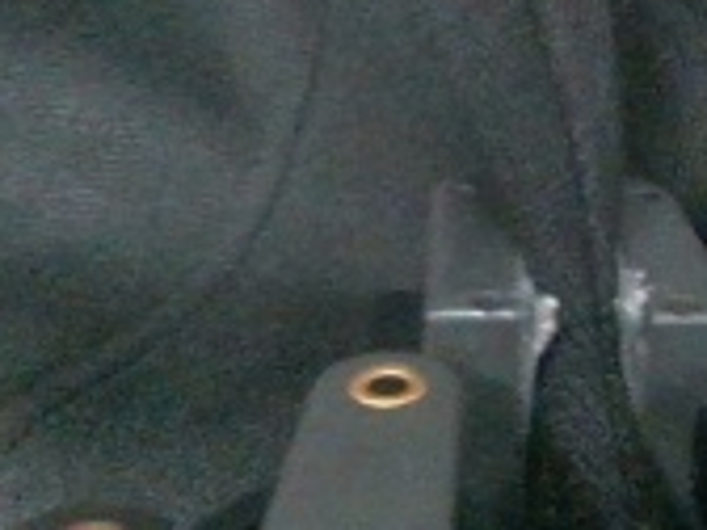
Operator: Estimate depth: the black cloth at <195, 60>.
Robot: Approximately 16.7cm
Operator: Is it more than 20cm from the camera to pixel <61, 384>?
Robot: No
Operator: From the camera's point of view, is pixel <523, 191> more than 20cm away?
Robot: No
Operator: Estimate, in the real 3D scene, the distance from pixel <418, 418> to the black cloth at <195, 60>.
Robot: Approximately 11.3cm
